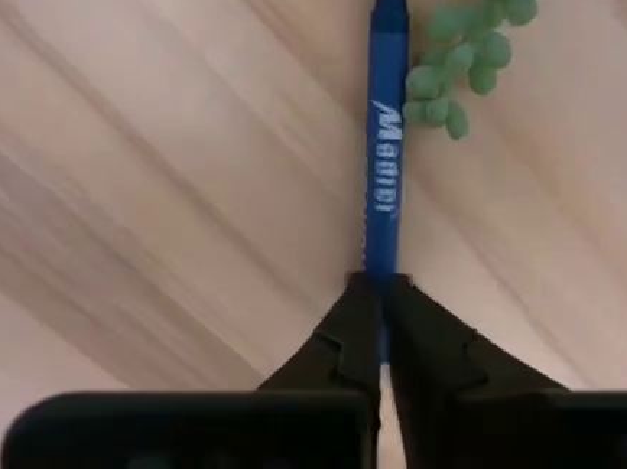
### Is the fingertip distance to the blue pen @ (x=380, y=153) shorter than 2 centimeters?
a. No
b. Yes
a.

